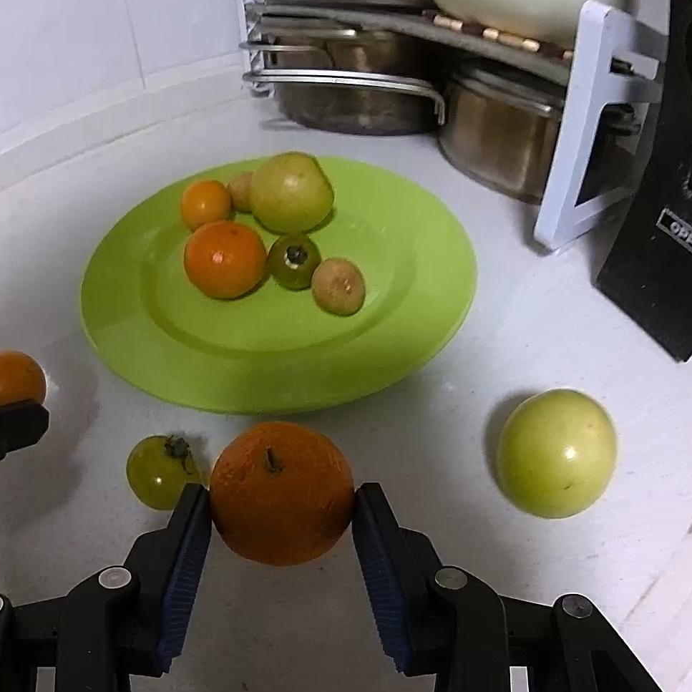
If a depth cutoff kept only the closer of the small green tomato @ (160,470) and the big yellow-green fruit @ (290,190), would the small green tomato @ (160,470) be cut out?

no

If the photo is flipped horizontally, on which side of the larger orange @ (282,502) would the pale green apple-like fruit @ (555,451) appear: left or right?

left

Looking at this photo, which side of the pale green apple-like fruit @ (555,451) holds the small green tomato @ (160,470), right or left?

left

Which direction, as seen by the camera, would carry the larger orange @ (282,502) toward the small green tomato @ (160,470) rather than away from it: left or right?

left

